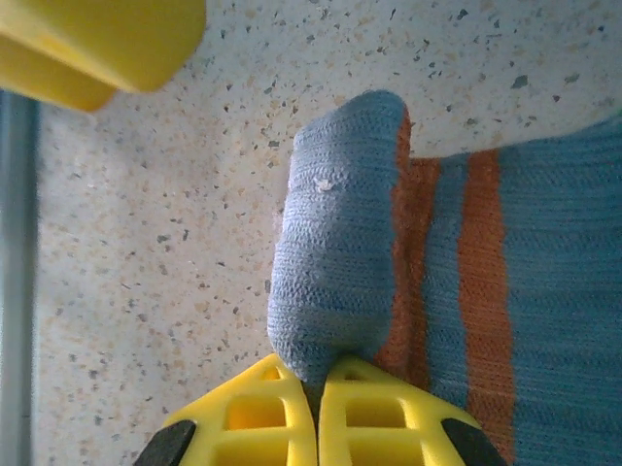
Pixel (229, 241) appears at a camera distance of 12.9 cm.
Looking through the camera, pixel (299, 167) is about 8.8 cm away.
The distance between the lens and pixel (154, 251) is 14.0 cm.
